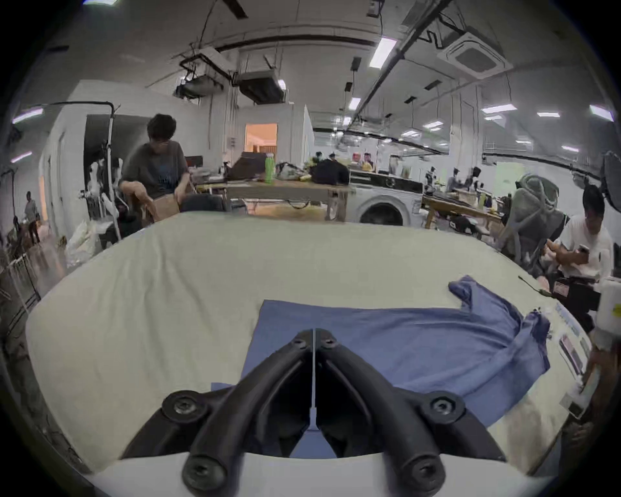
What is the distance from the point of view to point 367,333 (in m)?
0.285

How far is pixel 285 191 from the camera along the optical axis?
1.039m

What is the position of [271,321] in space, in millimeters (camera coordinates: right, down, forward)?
(-68, 124, 297)

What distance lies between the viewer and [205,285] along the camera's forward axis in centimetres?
36.2

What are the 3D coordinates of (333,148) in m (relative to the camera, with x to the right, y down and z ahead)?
(0.946, -4.201, 6.882)

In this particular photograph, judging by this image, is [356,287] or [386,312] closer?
[386,312]

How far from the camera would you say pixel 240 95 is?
14.548ft

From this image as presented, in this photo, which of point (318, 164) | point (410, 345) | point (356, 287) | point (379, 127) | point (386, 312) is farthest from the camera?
point (379, 127)

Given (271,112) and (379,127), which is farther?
(379,127)

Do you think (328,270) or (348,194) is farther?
(348,194)

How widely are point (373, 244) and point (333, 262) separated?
9.23 inches

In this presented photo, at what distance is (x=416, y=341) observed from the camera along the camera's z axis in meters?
0.263

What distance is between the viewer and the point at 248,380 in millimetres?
62

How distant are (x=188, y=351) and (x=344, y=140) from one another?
26.642 ft

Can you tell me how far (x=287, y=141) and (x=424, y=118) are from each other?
5776 millimetres

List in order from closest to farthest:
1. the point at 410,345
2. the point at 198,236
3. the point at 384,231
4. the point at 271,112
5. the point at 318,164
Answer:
the point at 410,345 < the point at 198,236 < the point at 384,231 < the point at 318,164 < the point at 271,112

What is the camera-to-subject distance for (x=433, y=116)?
15.985 ft

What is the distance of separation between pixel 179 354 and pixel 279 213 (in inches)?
55.80

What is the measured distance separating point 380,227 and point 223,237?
756mm

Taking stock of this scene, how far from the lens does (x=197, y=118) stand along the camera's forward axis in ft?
12.743

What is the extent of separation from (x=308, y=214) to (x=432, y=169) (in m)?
6.073

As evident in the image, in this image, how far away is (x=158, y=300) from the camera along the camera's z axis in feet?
0.953

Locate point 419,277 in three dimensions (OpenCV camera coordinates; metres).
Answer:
(0.306, 0.081, 0.459)
